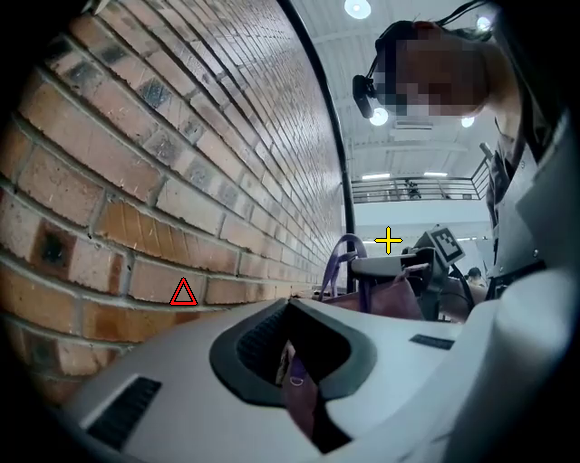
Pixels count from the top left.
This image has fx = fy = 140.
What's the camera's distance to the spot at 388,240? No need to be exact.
4.21 m.
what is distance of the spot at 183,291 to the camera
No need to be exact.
0.17 m.
